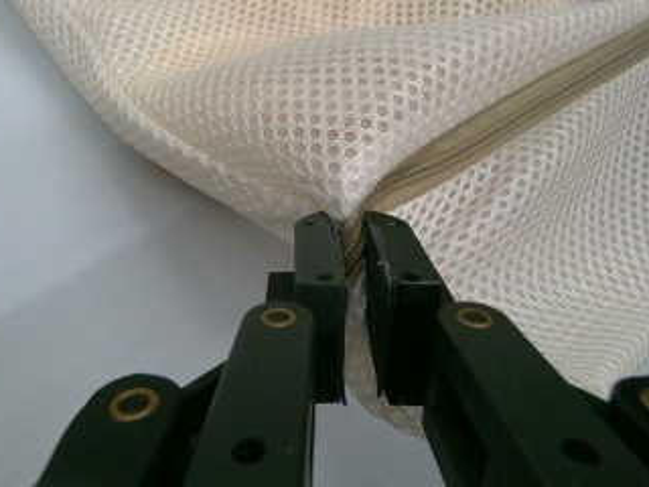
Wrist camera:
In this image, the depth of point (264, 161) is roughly 12.0 centimetres.
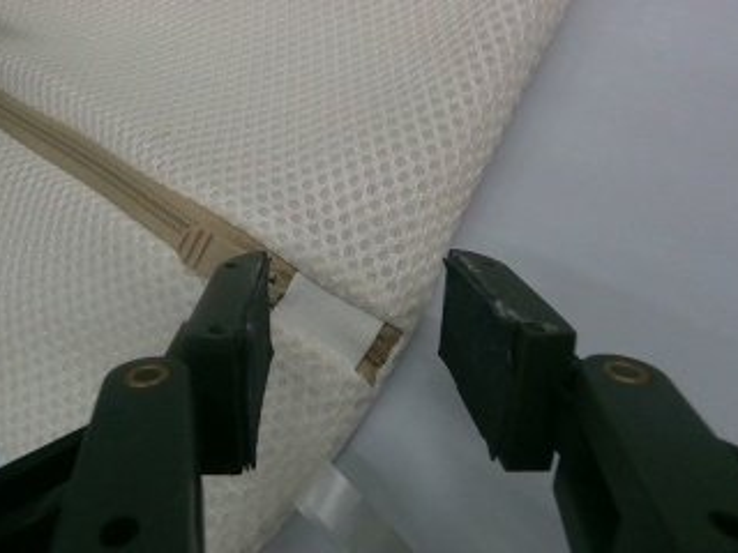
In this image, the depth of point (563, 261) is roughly 13.5 centimetres.
